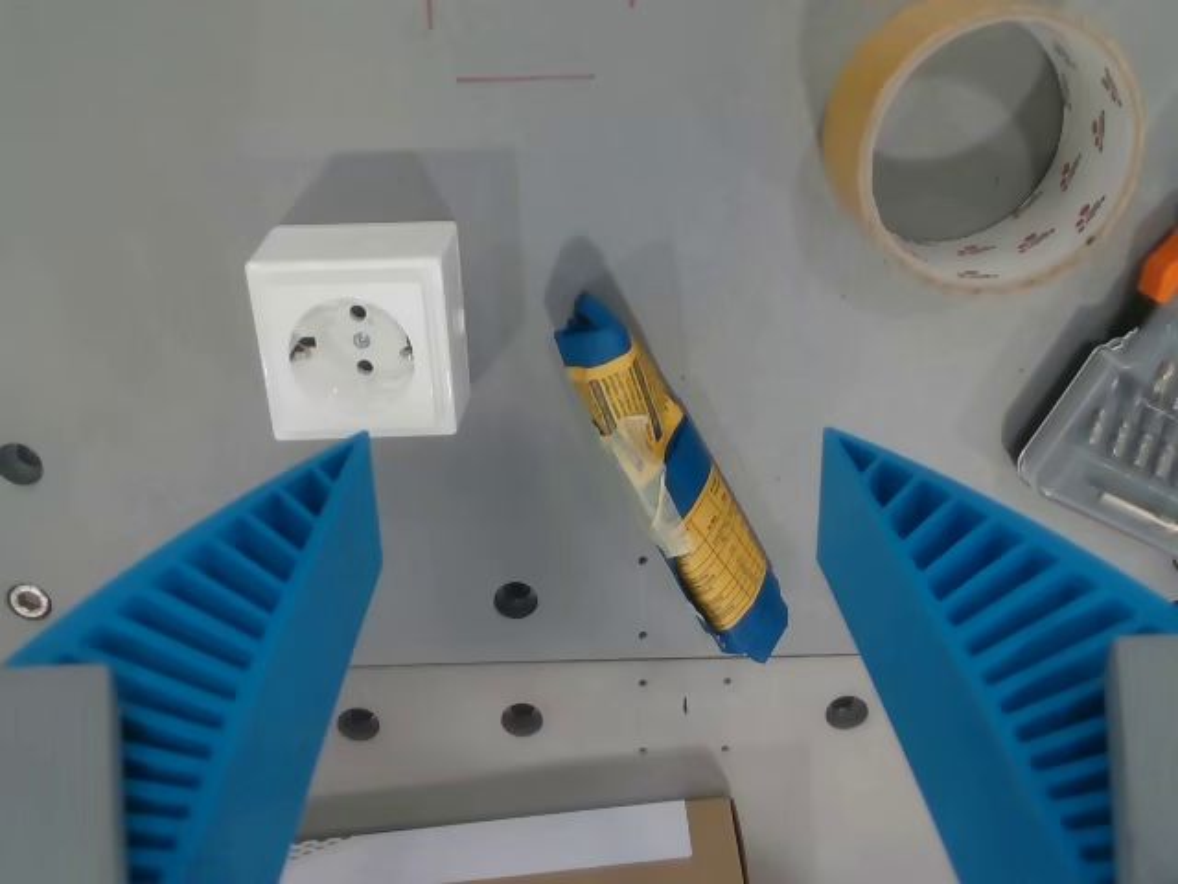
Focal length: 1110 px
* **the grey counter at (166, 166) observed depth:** 37.5 cm
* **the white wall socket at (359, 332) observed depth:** 37.0 cm
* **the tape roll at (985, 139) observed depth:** 37.9 cm
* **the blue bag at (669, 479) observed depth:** 39.6 cm
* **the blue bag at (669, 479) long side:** 15.3 cm
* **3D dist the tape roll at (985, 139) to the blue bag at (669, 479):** 15.8 cm
